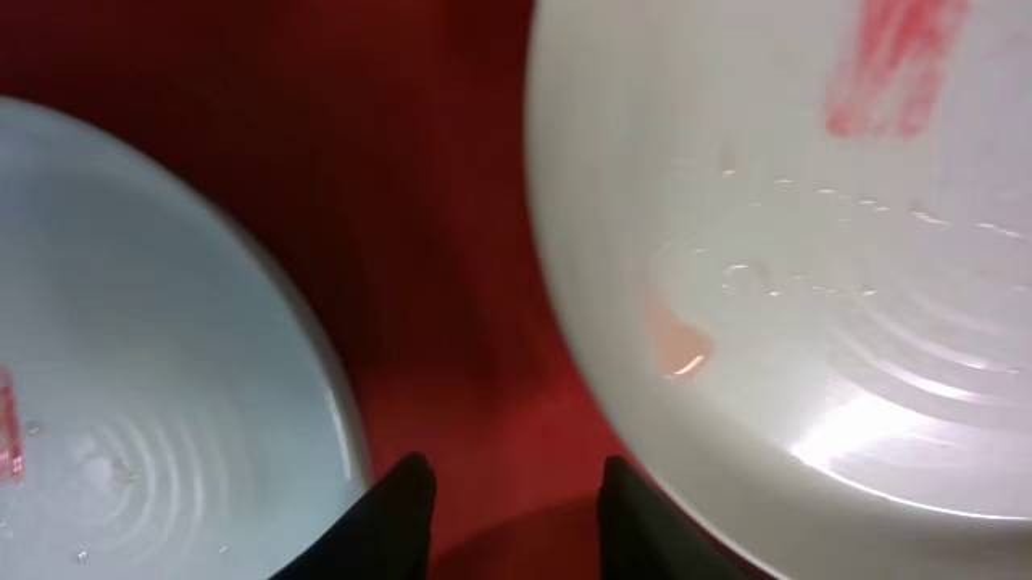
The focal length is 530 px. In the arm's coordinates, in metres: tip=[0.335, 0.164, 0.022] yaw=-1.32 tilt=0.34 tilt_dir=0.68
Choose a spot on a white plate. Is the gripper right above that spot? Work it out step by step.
White plate: pixel (195, 472)
Where the gripper would land: (528, 421)
Offset right in the image ≈ -0.087 m
Offset up in the image ≈ -0.019 m
Image right, in the arm's axes = (cos(yaw), sin(yaw)) = (cos(-1.32), sin(-1.32)) = (0.248, -0.969)
Image up, in the arm's axes = (-sin(yaw), cos(yaw)) = (0.969, 0.248)
Move = offset right * image right + offset up * image up = -0.087 * (0.248, -0.969) + (-0.019) * (0.969, 0.248) = (-0.040, 0.080) m
Goal = tip + move = (0.335, 0.164) + (-0.040, 0.080) = (0.295, 0.244) m
Distance to move = sqrt((-0.040)^2 + 0.080^2) = 0.089 m
Lined up (within 0.02 m)? 0.089 >= 0.02, so no
